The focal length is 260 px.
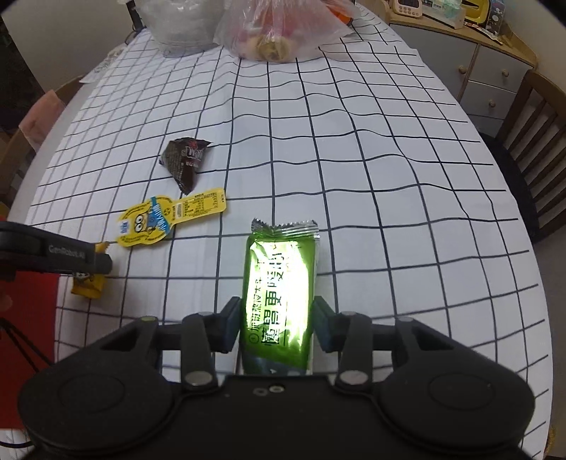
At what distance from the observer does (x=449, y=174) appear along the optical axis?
0.760 ft

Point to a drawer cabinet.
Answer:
[487,71]

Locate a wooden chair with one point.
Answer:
[531, 134]

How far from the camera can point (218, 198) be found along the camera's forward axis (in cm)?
23.0

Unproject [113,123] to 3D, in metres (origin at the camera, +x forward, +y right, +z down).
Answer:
(0.337, -0.269, -0.192)

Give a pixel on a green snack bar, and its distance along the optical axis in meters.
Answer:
[279,283], 0.135 meters

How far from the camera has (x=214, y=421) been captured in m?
0.043

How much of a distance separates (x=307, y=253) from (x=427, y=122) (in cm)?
26.2

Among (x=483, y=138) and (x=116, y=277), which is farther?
(x=483, y=138)

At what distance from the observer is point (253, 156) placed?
10.29 inches

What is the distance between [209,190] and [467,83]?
0.807m

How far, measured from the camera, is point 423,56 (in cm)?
47.7

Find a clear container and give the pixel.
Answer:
(180, 28)

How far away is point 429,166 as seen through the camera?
0.778ft

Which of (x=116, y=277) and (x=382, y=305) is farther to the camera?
(x=116, y=277)

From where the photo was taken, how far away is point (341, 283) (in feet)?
0.651

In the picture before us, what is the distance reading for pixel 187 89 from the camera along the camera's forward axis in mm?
346

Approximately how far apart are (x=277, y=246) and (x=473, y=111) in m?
0.906

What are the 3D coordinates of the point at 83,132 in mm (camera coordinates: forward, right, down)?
(346, -349, -195)

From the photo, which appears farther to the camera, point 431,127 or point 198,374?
point 431,127

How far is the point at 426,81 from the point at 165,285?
450 millimetres
